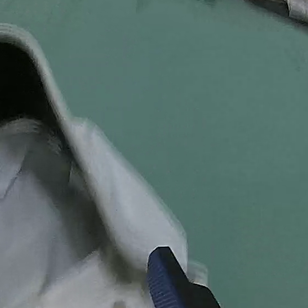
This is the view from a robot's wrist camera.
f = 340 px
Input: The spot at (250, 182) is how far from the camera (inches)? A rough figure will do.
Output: 12 in
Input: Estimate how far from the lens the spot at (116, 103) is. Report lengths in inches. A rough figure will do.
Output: 13 in
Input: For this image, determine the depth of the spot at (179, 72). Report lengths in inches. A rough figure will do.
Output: 16 in
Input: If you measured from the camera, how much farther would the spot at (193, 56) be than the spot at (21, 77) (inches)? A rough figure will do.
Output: 11 in
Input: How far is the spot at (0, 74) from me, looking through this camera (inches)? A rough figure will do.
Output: 7 in
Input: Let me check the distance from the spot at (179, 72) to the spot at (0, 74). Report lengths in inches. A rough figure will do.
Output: 10 in
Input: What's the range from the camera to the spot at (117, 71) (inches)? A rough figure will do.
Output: 14 in
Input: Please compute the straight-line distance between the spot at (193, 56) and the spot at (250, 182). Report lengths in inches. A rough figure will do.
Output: 9 in
